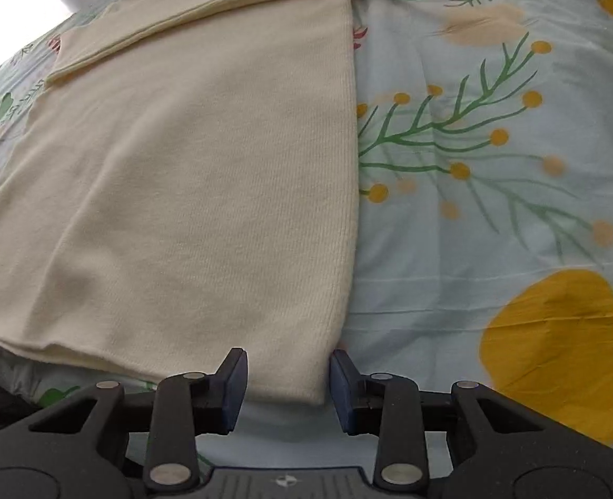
How far off is the spot at (x=551, y=142) from whoever took this picture? [millimetres]
Approximately 171 mm.

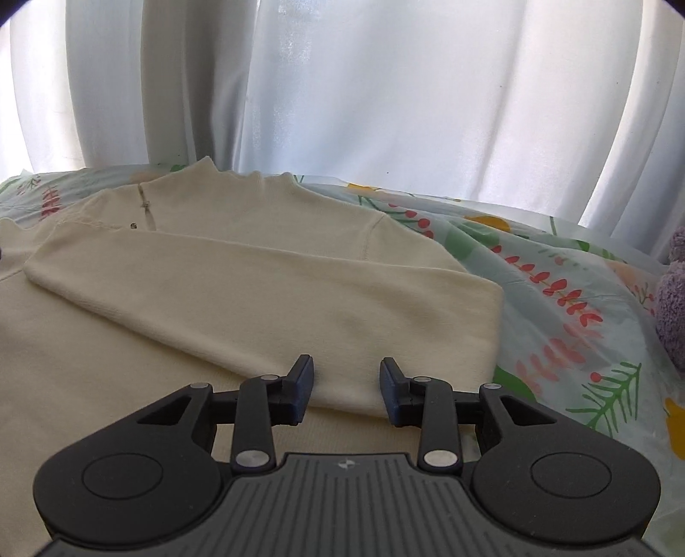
How far off is the spot at (x=315, y=153) from whoever took this picture? [millimetres]
Approximately 405 mm.

